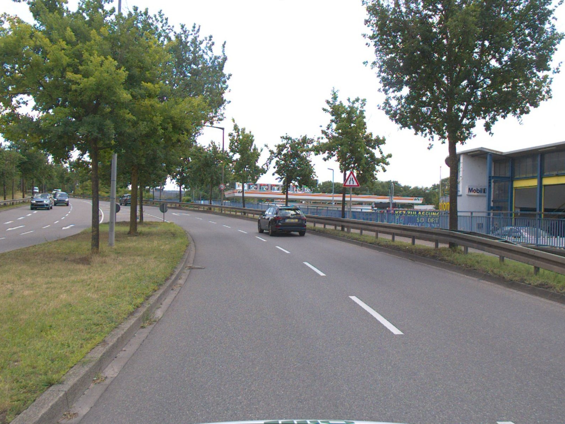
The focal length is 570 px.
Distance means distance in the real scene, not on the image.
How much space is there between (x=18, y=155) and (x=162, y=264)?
208ft

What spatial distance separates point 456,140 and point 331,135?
1204cm

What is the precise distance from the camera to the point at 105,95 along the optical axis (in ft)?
44.7

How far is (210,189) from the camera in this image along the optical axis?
63877 millimetres

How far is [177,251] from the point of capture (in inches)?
658

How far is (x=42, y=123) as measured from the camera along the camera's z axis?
13.1 metres

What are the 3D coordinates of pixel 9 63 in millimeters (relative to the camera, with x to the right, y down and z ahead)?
(-6548, -3397, 13590)

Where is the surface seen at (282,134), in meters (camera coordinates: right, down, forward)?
(0.00, -5.17, 40.03)

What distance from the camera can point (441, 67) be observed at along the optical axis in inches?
635

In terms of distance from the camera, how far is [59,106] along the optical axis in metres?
14.8

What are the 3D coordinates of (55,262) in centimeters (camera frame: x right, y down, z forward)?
(-562, 120, 1412)

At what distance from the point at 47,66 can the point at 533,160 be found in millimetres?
31853

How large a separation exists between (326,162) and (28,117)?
15442 millimetres

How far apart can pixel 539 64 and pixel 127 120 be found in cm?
1074

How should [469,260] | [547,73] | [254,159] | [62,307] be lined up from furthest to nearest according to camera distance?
[254,159]
[547,73]
[469,260]
[62,307]

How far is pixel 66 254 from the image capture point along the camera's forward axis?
1620 centimetres

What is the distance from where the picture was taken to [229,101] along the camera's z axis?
28.3 m

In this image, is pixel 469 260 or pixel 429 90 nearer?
pixel 469 260

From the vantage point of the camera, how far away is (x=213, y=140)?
213 ft

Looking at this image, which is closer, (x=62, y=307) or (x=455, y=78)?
(x=62, y=307)

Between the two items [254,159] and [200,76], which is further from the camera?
[254,159]

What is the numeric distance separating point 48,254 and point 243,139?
3553 centimetres

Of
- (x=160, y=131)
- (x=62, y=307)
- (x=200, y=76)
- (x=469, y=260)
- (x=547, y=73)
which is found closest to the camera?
(x=62, y=307)
